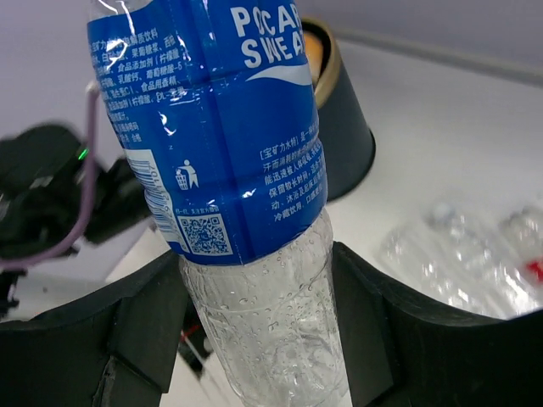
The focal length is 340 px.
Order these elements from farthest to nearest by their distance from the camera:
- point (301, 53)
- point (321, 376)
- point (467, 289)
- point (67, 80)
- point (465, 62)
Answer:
point (465, 62), point (67, 80), point (467, 289), point (321, 376), point (301, 53)

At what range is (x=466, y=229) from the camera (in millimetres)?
541

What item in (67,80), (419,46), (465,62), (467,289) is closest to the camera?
(467,289)

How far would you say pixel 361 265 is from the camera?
0.11m

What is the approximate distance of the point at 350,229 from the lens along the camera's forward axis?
633 millimetres

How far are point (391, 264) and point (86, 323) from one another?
0.56 metres

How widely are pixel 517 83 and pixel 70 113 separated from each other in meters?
0.83

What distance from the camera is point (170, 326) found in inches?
4.50

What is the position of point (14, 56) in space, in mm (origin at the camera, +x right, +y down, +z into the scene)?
(-413, -239, 530)

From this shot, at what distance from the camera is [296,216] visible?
3.83 inches

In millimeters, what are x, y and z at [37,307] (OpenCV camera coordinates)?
(-345, 149, 486)

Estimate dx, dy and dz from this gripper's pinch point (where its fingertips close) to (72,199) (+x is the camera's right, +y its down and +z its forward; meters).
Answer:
(-0.155, -0.024, 0.117)

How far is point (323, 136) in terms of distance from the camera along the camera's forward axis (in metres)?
0.52

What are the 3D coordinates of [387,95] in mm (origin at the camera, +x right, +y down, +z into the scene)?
(247, -240, 722)

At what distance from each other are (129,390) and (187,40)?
3.34 inches

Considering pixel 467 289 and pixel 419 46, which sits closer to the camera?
pixel 467 289

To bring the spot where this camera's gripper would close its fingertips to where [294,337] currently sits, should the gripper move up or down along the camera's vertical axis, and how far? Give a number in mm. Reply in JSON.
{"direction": "down", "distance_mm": 33}

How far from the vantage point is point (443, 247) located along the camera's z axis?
54.6 centimetres

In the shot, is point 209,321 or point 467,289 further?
point 467,289

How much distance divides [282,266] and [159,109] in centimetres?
6.2

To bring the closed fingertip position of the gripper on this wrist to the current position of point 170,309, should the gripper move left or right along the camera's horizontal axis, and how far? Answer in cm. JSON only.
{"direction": "left", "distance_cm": 3.0}

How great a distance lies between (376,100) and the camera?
730 mm

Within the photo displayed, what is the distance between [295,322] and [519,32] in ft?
2.28

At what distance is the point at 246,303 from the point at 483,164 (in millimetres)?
598

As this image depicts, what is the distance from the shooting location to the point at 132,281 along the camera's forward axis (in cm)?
10.0

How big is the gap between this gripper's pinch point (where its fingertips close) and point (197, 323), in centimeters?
60.0

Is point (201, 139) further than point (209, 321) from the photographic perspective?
No
